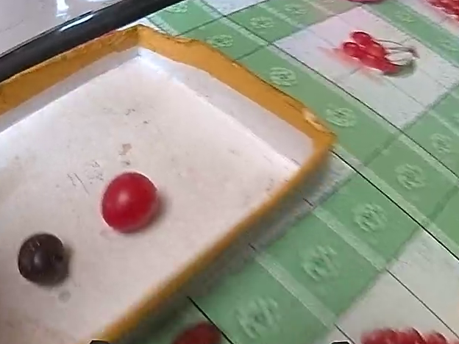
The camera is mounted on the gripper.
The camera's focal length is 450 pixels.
Hooking the red tomato at column 132, row 196 and towing it leftward across the picture would take it which way, away from the centre or toward the centre?
=> Away from the centre.
For the longest reach from an image edge to the red tomato at column 132, row 196, should the arm enter from the left or right edge?
=> Right.
